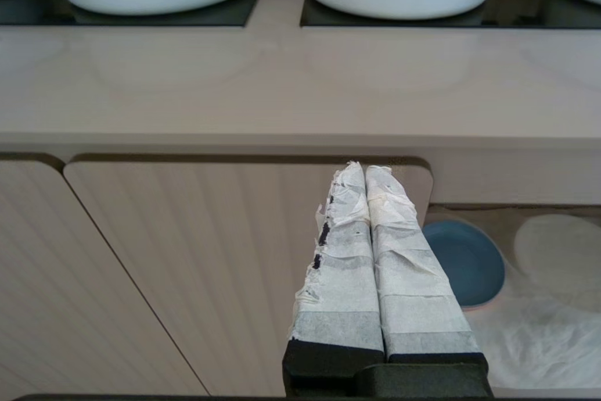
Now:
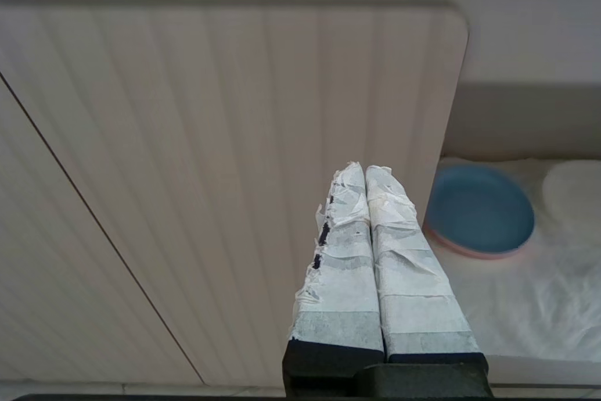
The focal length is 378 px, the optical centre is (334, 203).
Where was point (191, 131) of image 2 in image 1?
[223, 238]
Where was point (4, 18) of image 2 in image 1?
[91, 173]
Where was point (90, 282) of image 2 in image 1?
[130, 332]
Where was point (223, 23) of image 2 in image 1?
[252, 177]
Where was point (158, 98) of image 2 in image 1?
[199, 218]
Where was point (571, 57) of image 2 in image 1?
[511, 193]
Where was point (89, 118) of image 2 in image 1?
[145, 229]
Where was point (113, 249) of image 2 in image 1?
[152, 310]
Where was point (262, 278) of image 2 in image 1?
[274, 331]
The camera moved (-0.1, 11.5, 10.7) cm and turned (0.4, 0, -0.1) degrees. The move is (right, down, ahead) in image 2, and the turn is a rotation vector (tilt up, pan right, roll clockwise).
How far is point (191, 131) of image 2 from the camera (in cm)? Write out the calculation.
In image 1: (223, 238)
Lens distortion: small
With the camera's turn undone = (223, 238) rotated by (-0.4, 0, 0.1) degrees = (223, 240)
Shift in y = 240 - 131 = 109 px
Pixels from centre = 240 - 203 = 37 px
Depth = (focal length * move down - pixels from centre * move ahead) / shift = (378 * 11.5 - 37 * 10.7) / 109 = (4347 - 395.9) / 109 = 3951.1 / 109 = 36.2 cm
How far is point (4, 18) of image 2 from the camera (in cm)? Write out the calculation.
In image 1: (91, 173)
Lens distortion: too large to triangulate
Depth by eye: about 29.1 cm
